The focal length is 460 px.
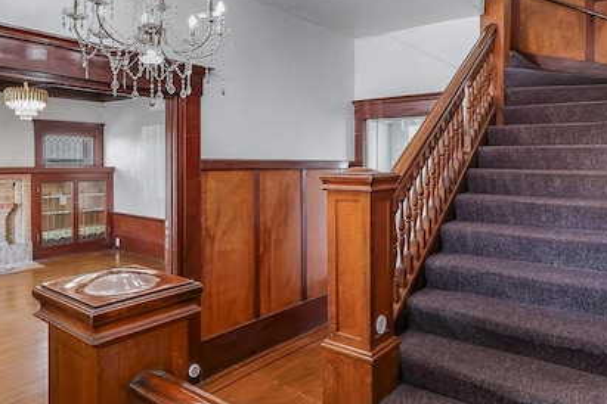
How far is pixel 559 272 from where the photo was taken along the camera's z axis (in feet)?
7.23

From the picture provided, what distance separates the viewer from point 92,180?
7.02 meters

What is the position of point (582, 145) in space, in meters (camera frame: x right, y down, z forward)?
(1.71, -0.36, 2.87)

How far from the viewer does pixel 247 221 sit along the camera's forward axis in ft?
11.5

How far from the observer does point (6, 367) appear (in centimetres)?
330

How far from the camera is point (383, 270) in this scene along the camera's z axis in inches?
78.9

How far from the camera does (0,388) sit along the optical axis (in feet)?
9.89

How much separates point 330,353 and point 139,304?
1337mm

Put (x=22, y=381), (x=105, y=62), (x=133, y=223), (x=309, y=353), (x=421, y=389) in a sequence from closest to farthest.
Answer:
(x=421, y=389) → (x=105, y=62) → (x=22, y=381) → (x=309, y=353) → (x=133, y=223)

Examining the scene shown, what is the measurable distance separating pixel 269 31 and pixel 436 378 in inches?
106

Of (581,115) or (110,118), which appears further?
(110,118)

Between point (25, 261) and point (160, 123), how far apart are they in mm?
2681

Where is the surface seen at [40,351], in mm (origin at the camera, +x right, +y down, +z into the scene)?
(-2046, 1154, 3571)

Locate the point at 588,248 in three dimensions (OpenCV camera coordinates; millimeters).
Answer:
(1312, 206, 2200)

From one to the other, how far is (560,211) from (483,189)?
0.52 meters

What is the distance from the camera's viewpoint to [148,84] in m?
2.76

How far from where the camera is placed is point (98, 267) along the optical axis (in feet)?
19.9

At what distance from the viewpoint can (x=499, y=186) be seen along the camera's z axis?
112 inches

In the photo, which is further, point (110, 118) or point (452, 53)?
point (110, 118)

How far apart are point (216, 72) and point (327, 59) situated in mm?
1370

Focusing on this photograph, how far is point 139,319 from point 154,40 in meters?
1.45

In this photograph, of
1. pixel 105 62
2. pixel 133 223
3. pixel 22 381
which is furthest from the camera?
pixel 133 223

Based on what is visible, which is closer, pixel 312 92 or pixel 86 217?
pixel 312 92
